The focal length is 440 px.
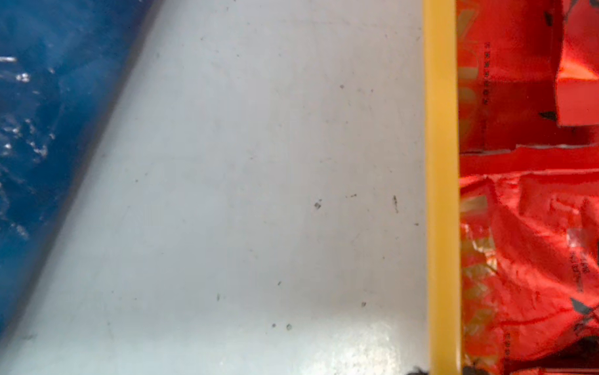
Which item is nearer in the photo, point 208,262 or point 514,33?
point 514,33

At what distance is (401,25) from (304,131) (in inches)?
1.69

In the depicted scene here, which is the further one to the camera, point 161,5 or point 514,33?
point 161,5

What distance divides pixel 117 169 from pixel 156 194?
0.012m

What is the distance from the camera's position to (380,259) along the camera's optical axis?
14.3 centimetres

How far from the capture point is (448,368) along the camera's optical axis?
72 millimetres

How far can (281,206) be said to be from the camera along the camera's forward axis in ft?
0.465

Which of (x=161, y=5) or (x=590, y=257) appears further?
(x=161, y=5)

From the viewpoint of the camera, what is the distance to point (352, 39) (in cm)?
13.2

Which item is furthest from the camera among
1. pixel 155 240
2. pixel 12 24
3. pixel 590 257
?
pixel 155 240

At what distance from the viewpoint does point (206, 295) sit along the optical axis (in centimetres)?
14.7

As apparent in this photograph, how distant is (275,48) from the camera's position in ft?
0.440

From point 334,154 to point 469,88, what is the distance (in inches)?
1.80

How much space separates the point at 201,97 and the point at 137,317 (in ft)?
0.203

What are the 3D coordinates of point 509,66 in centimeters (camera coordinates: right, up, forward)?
(6.0, 3.2, 11.4)

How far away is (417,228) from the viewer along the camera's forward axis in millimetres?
141

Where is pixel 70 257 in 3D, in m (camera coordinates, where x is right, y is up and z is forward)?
(-0.059, -0.017, 0.146)

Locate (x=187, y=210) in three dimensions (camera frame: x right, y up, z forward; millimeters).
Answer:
(-30, -5, 143)

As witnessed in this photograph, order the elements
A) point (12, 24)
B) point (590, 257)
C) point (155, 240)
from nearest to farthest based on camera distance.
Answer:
point (590, 257), point (12, 24), point (155, 240)

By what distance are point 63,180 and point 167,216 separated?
2.6cm

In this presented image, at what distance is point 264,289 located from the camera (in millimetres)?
146

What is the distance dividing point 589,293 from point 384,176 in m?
0.067

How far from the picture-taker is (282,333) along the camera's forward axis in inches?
5.84
